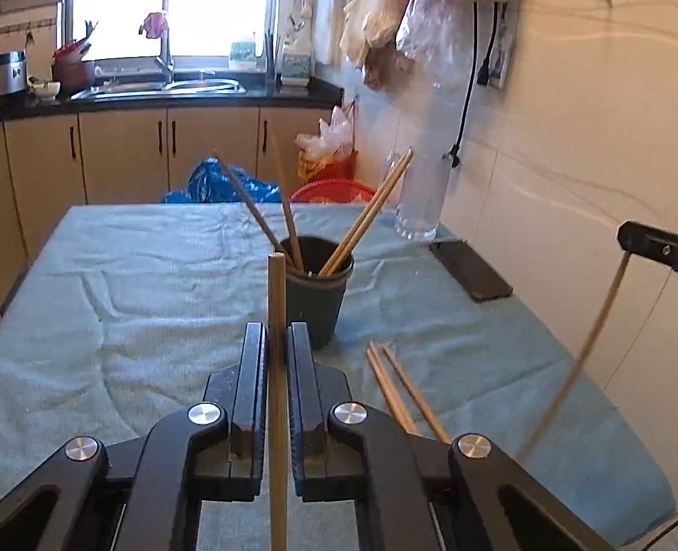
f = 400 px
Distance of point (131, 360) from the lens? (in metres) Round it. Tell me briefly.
The distance between the lens and point (131, 360) is 0.36 metres.

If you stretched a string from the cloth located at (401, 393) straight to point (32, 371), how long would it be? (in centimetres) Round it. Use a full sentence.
As the crow flies, the cloth located at (401, 393) to point (32, 371) is 37 centimetres.

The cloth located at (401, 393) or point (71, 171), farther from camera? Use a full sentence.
Given the cloth located at (401, 393) and point (71, 171), the farther one from the lens is point (71, 171).

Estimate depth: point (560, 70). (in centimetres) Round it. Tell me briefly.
The camera is separated from point (560, 70) by 56 centimetres.

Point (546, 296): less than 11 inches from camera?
nope

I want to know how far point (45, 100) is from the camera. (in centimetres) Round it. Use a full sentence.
Relative to the camera, point (45, 100) sits at a depth of 120 centimetres.

